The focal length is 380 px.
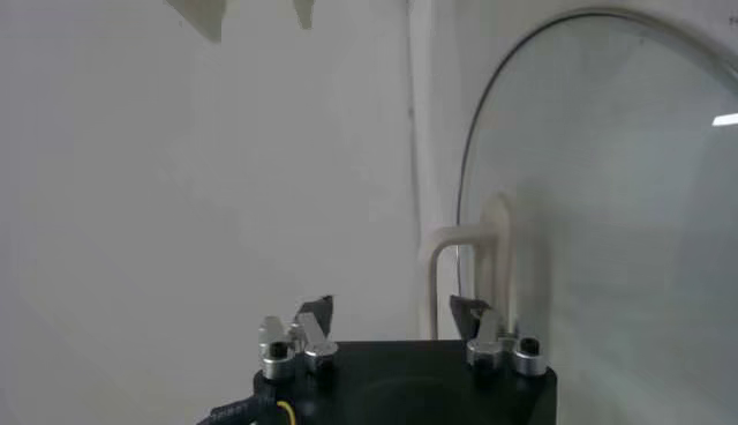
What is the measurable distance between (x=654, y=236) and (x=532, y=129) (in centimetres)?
10.0

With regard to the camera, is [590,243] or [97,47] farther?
[97,47]

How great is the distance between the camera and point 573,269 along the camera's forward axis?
19.2 centimetres

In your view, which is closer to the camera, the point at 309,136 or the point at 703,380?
the point at 703,380

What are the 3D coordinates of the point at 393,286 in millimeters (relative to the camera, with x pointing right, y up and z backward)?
(32, -106, -572)

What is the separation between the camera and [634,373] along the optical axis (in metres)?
0.155

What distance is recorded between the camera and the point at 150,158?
1.731 ft

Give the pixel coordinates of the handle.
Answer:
(496, 260)

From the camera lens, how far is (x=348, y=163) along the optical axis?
0.553 meters

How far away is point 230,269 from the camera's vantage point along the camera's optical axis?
0.548 metres

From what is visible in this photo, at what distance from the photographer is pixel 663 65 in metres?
0.131

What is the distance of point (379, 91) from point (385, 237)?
8.36 inches

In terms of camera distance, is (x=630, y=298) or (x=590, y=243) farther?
(x=590, y=243)

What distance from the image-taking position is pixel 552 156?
0.201m

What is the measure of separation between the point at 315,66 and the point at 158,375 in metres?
0.503

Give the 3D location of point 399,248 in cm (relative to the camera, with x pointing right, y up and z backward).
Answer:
(4.0, -4.9, -56.9)

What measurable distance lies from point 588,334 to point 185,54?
1.877 feet

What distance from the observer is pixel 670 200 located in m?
0.132
